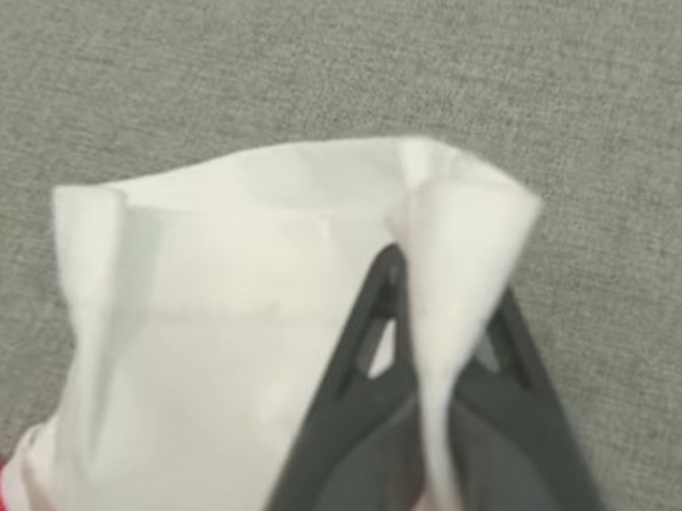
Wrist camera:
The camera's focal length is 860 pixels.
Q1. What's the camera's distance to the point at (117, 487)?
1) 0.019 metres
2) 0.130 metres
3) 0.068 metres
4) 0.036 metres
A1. 2

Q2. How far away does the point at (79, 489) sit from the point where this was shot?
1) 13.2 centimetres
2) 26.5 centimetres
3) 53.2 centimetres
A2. 1

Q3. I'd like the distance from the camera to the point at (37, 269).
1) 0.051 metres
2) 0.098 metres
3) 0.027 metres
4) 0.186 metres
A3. 4

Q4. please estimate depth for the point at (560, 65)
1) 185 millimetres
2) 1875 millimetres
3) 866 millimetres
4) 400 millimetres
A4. 1

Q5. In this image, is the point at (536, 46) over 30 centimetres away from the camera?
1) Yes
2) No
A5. 2

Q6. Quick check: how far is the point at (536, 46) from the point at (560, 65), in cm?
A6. 0.7 centimetres

